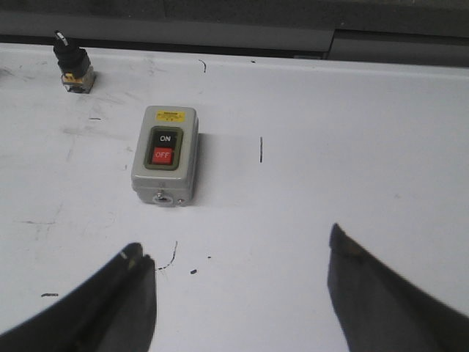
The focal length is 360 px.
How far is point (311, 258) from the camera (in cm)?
35.3
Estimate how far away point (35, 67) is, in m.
0.491
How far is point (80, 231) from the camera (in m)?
0.363
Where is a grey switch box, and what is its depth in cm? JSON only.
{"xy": [163, 169], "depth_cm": 34.3}
